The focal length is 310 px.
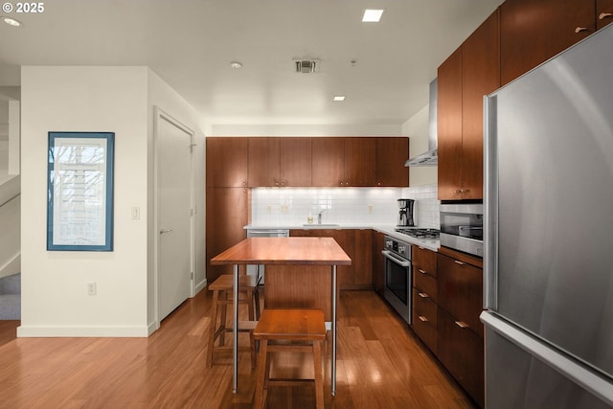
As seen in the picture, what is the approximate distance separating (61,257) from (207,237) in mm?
1985

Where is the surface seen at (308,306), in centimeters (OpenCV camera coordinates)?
(2, 75, 233)

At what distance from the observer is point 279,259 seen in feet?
6.19

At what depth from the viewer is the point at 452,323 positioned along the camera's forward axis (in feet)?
7.03

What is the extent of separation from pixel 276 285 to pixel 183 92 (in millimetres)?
2613

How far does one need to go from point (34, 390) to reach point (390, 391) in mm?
2368

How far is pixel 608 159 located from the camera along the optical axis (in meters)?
0.77

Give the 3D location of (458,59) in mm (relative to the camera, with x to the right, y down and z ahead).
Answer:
(1058, -1008, 2191)

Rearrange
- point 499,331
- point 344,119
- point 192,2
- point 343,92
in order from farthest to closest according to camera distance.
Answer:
point 344,119 → point 343,92 → point 192,2 → point 499,331

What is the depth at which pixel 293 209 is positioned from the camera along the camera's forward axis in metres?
5.15

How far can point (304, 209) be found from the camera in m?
5.15

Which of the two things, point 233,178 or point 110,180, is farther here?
point 233,178

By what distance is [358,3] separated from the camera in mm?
2033

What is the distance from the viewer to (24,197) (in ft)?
9.63

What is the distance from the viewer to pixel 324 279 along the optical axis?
2.34m

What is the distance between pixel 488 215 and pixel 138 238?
114 inches

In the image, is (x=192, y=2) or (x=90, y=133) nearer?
(x=192, y=2)

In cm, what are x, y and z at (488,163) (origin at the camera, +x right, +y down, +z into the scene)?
(70, -16, 121)

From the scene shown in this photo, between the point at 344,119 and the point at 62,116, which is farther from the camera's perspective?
the point at 344,119

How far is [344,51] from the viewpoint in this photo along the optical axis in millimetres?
2650

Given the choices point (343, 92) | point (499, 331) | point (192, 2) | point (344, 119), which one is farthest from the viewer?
point (344, 119)

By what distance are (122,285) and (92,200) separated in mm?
844

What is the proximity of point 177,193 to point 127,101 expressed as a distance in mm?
1167
